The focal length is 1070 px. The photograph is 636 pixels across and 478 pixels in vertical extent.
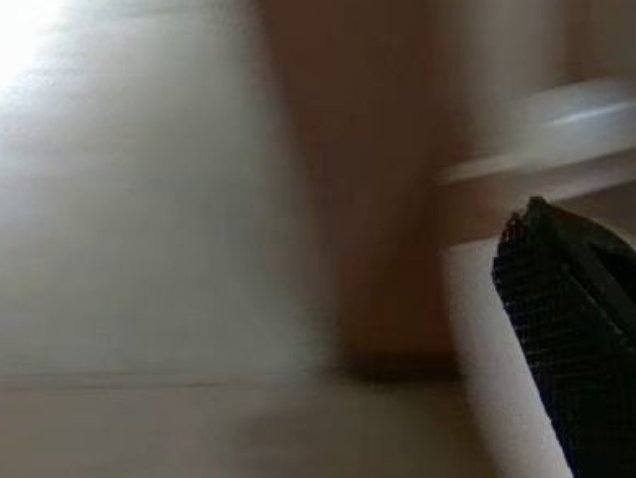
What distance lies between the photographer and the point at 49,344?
4.530 feet

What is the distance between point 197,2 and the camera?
64.74 inches

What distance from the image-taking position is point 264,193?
1454 millimetres

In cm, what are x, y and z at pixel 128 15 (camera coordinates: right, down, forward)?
(-29.3, -34.7, 164.8)

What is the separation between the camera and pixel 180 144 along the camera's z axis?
151.6 cm

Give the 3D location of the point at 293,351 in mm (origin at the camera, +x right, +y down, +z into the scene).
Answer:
(-35, 136, 1335)

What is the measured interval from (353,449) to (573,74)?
93.6 centimetres

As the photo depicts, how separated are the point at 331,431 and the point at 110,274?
0.37 m

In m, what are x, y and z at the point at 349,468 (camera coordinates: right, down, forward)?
(0.029, 0.259, 1.249)

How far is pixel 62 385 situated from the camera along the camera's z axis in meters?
1.34

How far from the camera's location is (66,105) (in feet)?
5.18

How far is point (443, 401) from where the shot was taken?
4.194ft

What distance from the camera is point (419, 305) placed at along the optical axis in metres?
1.18

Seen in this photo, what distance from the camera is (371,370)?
1305 millimetres
